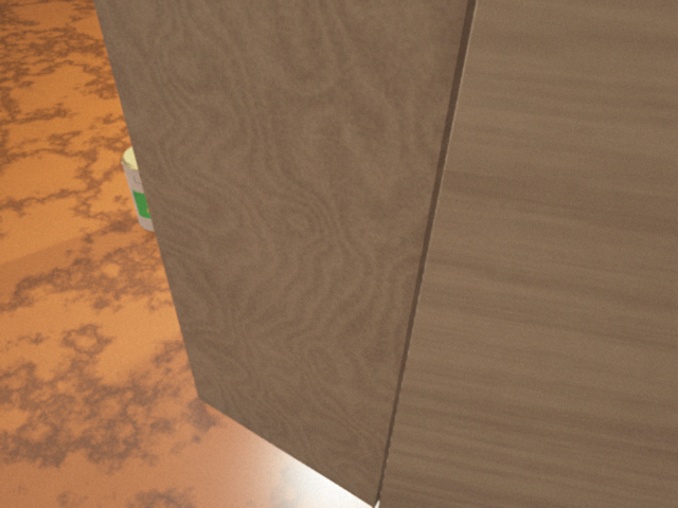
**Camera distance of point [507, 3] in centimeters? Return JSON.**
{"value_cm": 20.4}

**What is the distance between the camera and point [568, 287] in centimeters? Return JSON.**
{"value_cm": 29.1}

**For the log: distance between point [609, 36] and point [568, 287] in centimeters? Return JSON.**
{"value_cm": 13.3}

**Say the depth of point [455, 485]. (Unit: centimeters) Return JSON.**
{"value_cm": 46.3}

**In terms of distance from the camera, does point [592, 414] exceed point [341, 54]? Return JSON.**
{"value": true}

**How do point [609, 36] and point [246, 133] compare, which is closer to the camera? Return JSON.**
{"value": "point [609, 36]"}

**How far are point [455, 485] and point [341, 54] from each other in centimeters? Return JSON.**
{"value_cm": 36.7}

